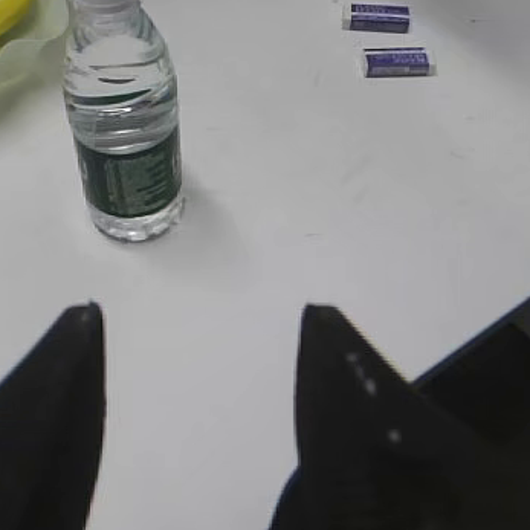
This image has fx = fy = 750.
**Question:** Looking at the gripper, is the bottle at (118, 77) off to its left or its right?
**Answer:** It's left for the bottle at (118, 77).

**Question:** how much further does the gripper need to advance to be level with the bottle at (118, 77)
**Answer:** Approx. 24.3 centimeters.

